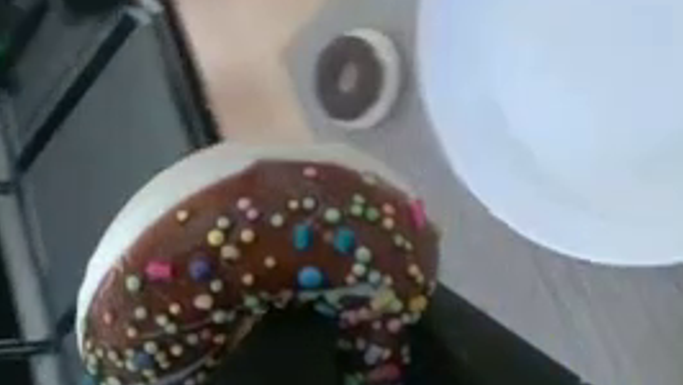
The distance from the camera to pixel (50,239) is 250.2 centimeters.
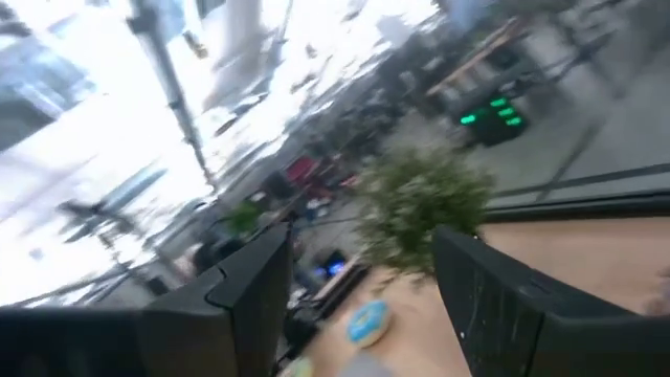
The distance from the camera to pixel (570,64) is 312.5 centimeters.
